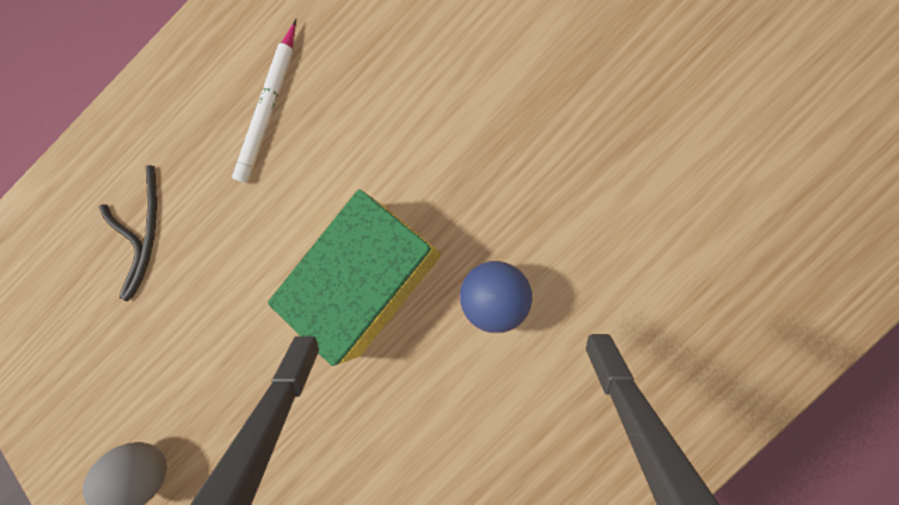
Prompt: Say which of the ball at x=496, y=296 and the pen is closer to the gripper's fingertips. Format: JSON
Response: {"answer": "ball"}

Prompt: Say which of the sponge and the ball at x=125, y=476 is closer to the gripper's fingertips. Format: JSON
Response: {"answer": "sponge"}

Prompt: Say which of the point at x=555, y=406 and the point at x=235, y=265 is closer to the gripper's fingertips. Format: JSON
Response: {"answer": "point at x=555, y=406"}

Prompt: left/right distance from the fingertips to the point at x=274, y=39
Use cm. Format: JSON Use signs: + is right.
Response: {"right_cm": -13.8}

Prompt: What distance is the point at x=274, y=39 from the camera at (cm)? Format: JSON
Response: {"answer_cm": 30.7}

